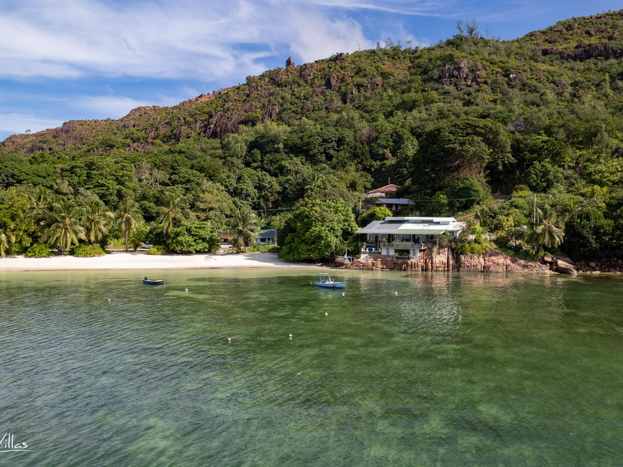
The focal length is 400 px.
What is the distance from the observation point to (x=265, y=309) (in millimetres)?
33274

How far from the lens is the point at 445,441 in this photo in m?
13.5

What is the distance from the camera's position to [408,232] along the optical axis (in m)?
54.5

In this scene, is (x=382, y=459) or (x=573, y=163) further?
(x=573, y=163)

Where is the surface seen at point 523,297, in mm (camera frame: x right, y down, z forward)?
(19430, 5901, 35495)

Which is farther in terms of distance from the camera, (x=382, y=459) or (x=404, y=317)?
(x=404, y=317)

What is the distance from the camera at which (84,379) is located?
19.9 m

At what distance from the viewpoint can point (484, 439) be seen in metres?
13.5

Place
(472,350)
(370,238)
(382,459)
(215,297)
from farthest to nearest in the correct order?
(370,238) > (215,297) > (472,350) > (382,459)

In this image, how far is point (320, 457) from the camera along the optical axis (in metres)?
12.9

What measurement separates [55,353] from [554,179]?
2736 inches

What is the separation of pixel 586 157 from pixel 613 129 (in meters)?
10.6

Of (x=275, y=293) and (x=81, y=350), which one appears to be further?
(x=275, y=293)

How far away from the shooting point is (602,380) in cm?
1773

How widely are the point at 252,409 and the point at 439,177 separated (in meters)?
62.1

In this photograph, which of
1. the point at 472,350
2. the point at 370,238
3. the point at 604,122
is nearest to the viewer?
the point at 472,350

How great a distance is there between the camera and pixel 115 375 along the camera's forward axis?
20345mm

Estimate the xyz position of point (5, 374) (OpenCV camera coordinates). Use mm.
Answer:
(-14472, 6736, 20564)

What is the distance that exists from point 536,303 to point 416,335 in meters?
14.7

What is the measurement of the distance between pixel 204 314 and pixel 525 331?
23.4m

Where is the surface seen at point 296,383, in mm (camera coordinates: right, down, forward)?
(-626, 6864, 18573)

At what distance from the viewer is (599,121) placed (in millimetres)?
72454

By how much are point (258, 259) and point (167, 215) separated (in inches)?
659
